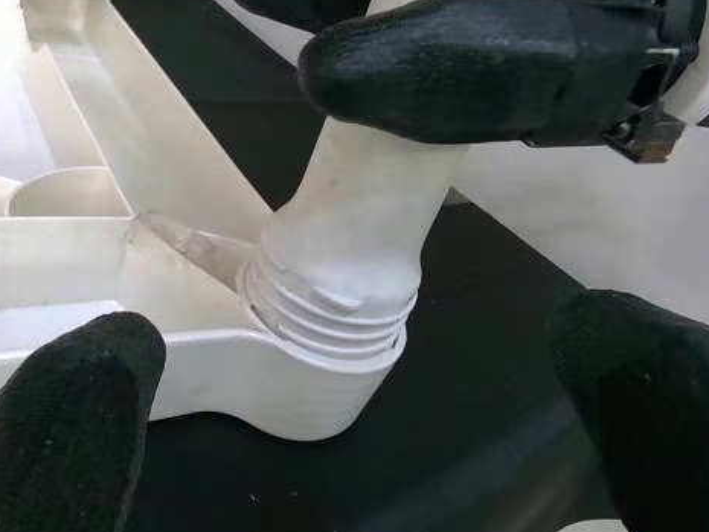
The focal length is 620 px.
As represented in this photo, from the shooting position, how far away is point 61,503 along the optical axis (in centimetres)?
5.9

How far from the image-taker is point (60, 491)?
0.06 meters

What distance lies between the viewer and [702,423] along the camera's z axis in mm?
64

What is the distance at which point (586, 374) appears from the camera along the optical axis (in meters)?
0.08

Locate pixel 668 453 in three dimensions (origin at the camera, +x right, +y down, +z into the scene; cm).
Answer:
(3.3, 2.0, 6.9)

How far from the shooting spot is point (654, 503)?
7.3 cm

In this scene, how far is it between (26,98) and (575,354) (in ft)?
0.89

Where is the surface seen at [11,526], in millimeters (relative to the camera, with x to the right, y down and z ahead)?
(-30, 23, 53)

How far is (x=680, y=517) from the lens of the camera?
6.8 cm

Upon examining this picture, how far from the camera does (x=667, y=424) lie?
68 mm

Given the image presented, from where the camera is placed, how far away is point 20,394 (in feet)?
0.18

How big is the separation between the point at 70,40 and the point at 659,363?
345mm

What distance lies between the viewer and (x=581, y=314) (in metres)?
0.09

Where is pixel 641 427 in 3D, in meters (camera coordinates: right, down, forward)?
(0.032, 0.018, 0.072)
